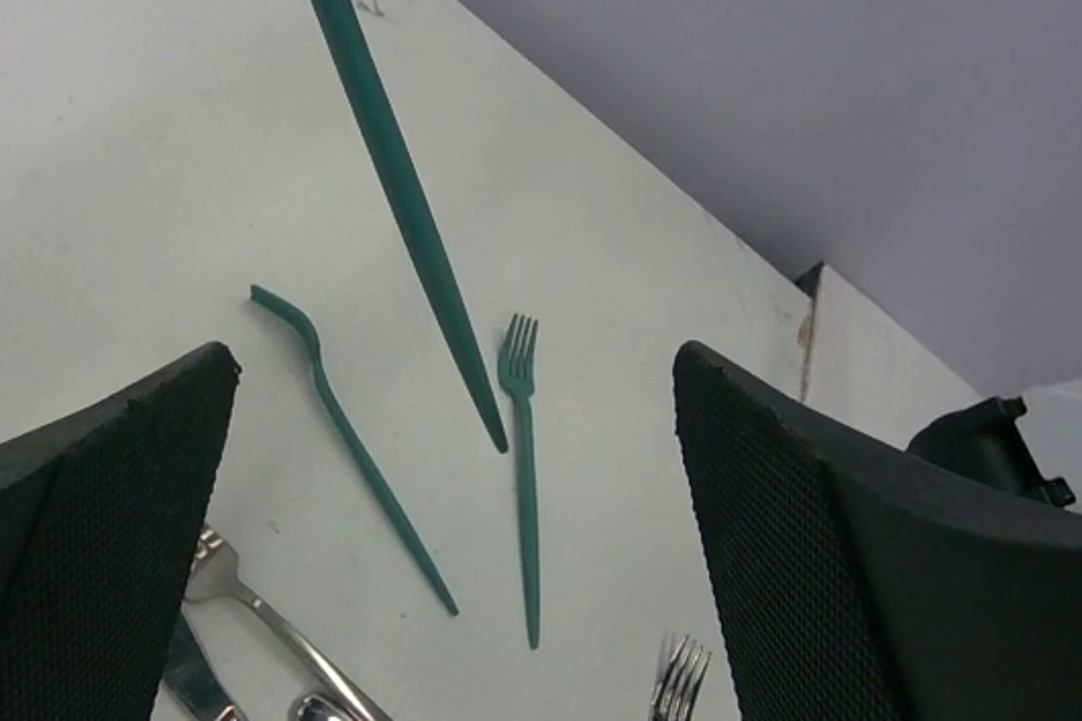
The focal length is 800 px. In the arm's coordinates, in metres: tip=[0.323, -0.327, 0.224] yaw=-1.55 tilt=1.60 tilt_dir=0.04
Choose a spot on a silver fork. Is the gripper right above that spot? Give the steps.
Silver fork: pixel (214, 575)
Going straight down, the gripper lands at: (173, 696)
Error right in the picture ~ 0.004 m
Error up in the picture ~ 0.043 m
Picture right, in the arm's axes = (cos(yaw), sin(yaw)) = (cos(-1.55), sin(-1.55)) = (0.021, -1.000)
Picture up, in the arm's axes = (-sin(yaw), cos(yaw)) = (1.000, 0.021)
Move = error right * picture right + error up * picture up = 0.004 * (0.021, -1.000) + 0.043 * (1.000, 0.021) = (0.043, -0.003) m
Goal = tip + move = (0.323, -0.327) + (0.043, -0.003) = (0.366, -0.330) m
Length of the move = sqrt(0.043**2 + (-0.003)**2) = 0.043 m
Lined up (within 0.02 m)? 0.043 >= 0.02, so no
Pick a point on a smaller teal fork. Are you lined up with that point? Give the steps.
Smaller teal fork: pixel (522, 337)
Going straight down, the gripper lands at: (173, 696)
Error right in the picture ~ 0.147 m
Error up in the picture ~ 0.213 m
Picture right, in the arm's axes = (cos(yaw), sin(yaw)) = (cos(-1.55), sin(-1.55)) = (0.021, -1.000)
Picture up, in the arm's axes = (-sin(yaw), cos(yaw)) = (1.000, 0.021)
Move = error right * picture right + error up * picture up = 0.147 * (0.021, -1.000) + 0.213 * (1.000, 0.021) = (0.216, -0.143) m
Goal = tip + move = (0.323, -0.327) + (0.216, -0.143) = (0.539, -0.470) m
Length of the move = sqrt(0.216**2 + (-0.143)**2) = 0.259 m
Lined up (within 0.02 m)? 0.259 >= 0.02, so no
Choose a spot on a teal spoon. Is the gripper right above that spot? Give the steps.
Teal spoon: pixel (274, 302)
Going straight down, the gripper lands at: (173, 696)
Error right in the picture ~ 0.001 m
Error up in the picture ~ 0.175 m
Picture right, in the arm's axes = (cos(yaw), sin(yaw)) = (cos(-1.55), sin(-1.55)) = (0.021, -1.000)
Picture up, in the arm's axes = (-sin(yaw), cos(yaw)) = (1.000, 0.021)
Move = error right * picture right + error up * picture up = 0.001 * (0.021, -1.000) + 0.175 * (1.000, 0.021) = (0.175, 0.003) m
Goal = tip + move = (0.323, -0.327) + (0.175, 0.003) = (0.498, -0.324) m
Length of the move = sqrt(0.175**2 + 0.003**2) = 0.175 m
Lined up (within 0.02 m)? 0.175 >= 0.02, so no
